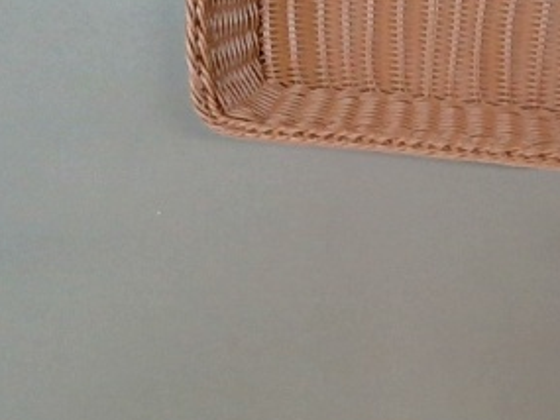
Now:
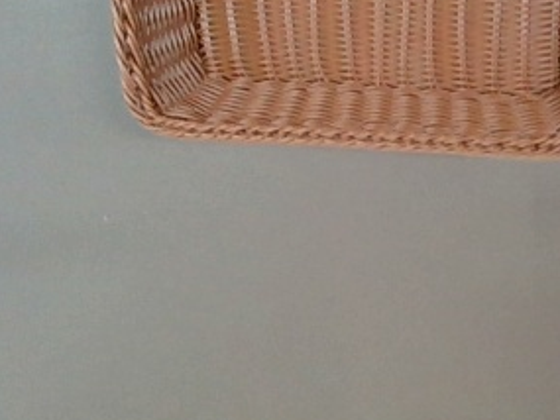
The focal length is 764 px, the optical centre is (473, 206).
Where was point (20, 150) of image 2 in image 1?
[83, 144]
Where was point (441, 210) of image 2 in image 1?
[479, 218]
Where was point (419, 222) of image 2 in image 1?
[458, 229]
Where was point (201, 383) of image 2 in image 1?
[239, 376]
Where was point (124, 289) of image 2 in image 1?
[172, 282]
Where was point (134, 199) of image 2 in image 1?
[188, 195]
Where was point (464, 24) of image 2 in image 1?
[511, 43]
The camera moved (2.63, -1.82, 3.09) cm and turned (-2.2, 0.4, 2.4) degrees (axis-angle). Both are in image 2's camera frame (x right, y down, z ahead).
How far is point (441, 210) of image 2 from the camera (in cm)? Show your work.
In image 1: (479, 218)
Lens distortion: small
Corrected for the turn = (479, 218) rotated by (2.2, -0.4, -2.4) degrees = (474, 189)
Shift in x = 474 - 441 = 33 px
Pixels from centre = 474 - 473 = 1 px
Depth = (focal length × move right - pixels from centre × move ahead) / shift = (764 × 2.63 - 1 × 3.09) / 33 = (2009.32 - 3.09) / 33 = 2006.23 / 33 = 60.8 cm
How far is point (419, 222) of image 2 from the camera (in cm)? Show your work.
In image 1: (458, 229)
Lens distortion: small
Corrected for the turn = (458, 229) rotated by (2.2, -0.4, -2.4) degrees = (453, 200)
Shift in x = 453 - 419 = 34 px
Pixels from centre = 453 - 473 = -20 px
Depth = (focal length × move right - pixels from centre × move ahead) / shift = (764 × 2.63 - (-20) × 3.09) / 34 = (2009.32 - (-61.8)) / 34 = 2071.12 / 34 = 60.9 cm
